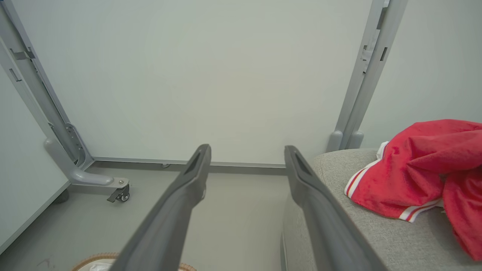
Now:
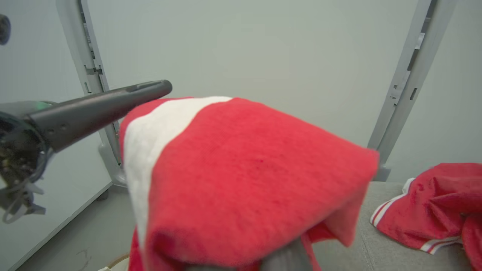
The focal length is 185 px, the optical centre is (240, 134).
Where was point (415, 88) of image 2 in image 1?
[386, 47]
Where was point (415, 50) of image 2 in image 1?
[383, 8]
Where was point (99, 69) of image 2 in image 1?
[29, 52]
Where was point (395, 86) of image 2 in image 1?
[365, 47]
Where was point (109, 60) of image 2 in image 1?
[40, 39]
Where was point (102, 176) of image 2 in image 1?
[56, 176]
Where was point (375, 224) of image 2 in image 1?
[349, 195]
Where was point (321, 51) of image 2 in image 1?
[285, 11]
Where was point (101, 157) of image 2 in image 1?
[49, 155]
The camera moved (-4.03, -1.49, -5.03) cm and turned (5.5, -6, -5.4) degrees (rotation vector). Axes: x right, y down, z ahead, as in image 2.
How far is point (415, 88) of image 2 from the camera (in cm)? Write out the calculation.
In image 1: (386, 47)
Lens distortion: too large to triangulate
Depth ≈ 50.1 cm
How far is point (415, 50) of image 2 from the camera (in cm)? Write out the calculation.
In image 1: (383, 8)
Lens distortion: too large to triangulate
Depth ≈ 46.7 cm
